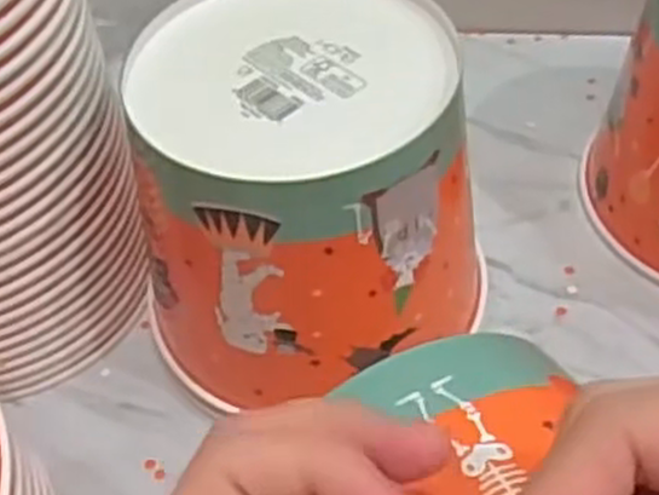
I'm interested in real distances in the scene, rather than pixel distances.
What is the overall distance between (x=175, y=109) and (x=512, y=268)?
0.662ft

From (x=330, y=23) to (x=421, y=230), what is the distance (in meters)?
0.097

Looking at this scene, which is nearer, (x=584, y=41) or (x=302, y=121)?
(x=302, y=121)

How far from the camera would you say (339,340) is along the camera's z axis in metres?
0.376

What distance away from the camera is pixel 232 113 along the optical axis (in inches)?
14.05

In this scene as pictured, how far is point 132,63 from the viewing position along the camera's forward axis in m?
0.373

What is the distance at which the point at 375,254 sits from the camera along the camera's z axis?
1.152 ft

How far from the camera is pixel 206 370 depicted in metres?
0.419

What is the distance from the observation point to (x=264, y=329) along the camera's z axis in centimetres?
37.3

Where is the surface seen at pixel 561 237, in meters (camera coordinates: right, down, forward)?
(0.119, -0.005, 0.486)

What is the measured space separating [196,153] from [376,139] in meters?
0.064

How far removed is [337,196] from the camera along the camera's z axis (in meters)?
0.329

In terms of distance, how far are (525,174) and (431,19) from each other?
163 millimetres

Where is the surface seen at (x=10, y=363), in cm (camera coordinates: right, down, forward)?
(-14.3, 5.2, 41.6)

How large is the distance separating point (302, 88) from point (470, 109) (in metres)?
0.217

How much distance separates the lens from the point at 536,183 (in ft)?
1.686

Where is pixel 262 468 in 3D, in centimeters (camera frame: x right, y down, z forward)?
(-1.4, 4.7, 19.9)

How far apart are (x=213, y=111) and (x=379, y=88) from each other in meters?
0.064

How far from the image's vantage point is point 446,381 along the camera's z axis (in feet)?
0.919
